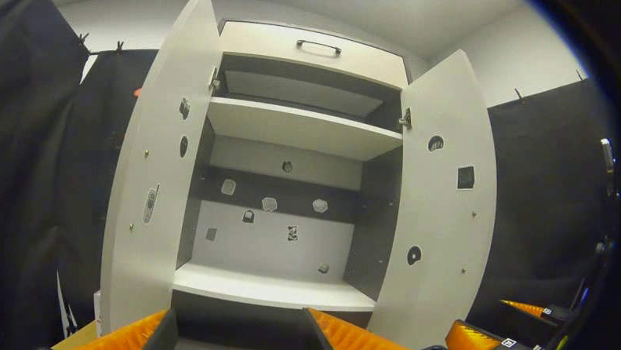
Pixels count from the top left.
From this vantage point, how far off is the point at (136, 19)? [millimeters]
938
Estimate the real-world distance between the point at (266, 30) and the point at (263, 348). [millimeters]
973
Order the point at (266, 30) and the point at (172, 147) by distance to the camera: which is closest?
point at (172, 147)
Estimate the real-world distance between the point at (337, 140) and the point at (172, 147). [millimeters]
463
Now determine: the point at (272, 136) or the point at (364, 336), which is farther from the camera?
point at (272, 136)
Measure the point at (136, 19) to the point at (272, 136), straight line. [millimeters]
1276
